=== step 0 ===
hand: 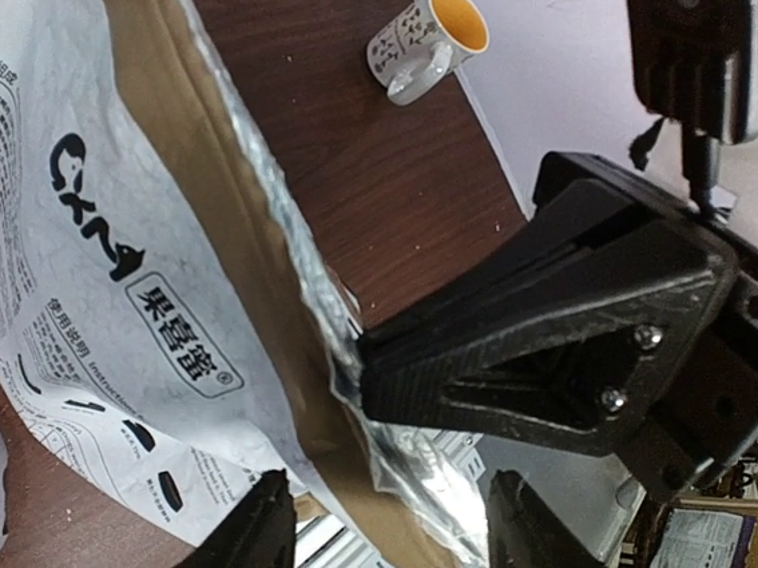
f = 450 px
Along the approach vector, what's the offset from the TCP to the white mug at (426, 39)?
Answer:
0.409 m
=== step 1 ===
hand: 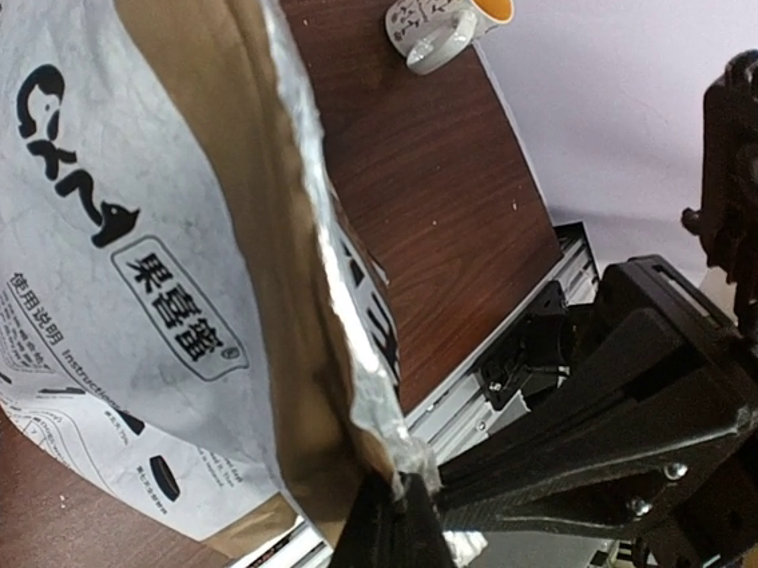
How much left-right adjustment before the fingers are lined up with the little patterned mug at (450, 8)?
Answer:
0.055 m to the right
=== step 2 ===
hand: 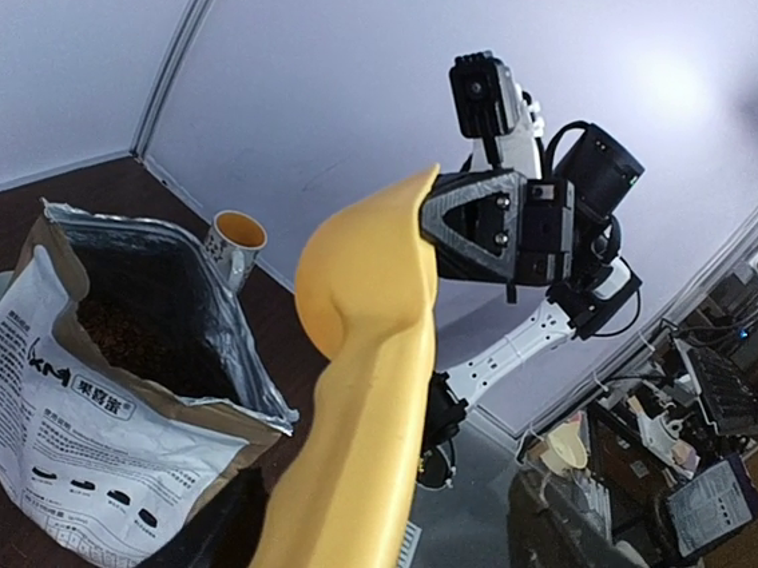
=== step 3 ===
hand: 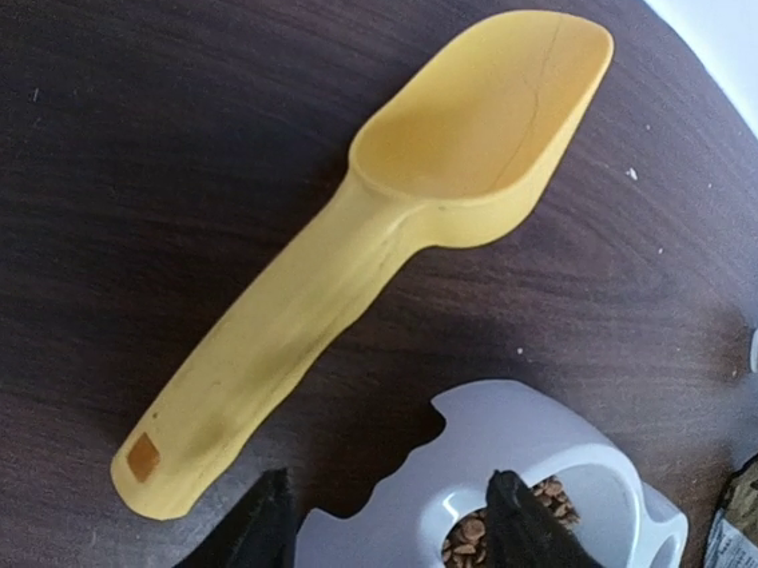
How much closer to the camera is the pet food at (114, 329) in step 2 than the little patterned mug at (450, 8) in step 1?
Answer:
0.063 m
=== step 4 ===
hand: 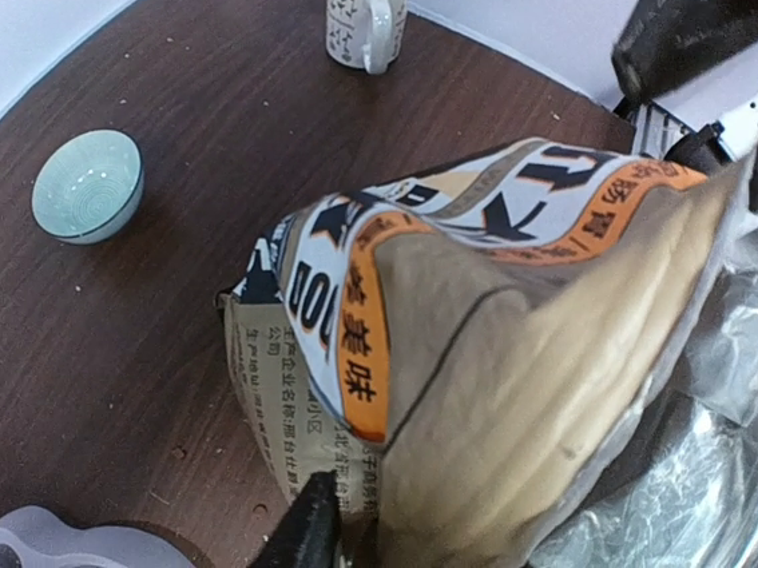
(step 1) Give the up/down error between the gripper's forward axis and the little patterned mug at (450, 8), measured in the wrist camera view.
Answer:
0.148 m up
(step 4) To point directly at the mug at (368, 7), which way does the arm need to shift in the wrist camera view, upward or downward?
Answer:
Up
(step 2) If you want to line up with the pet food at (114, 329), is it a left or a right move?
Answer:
Left
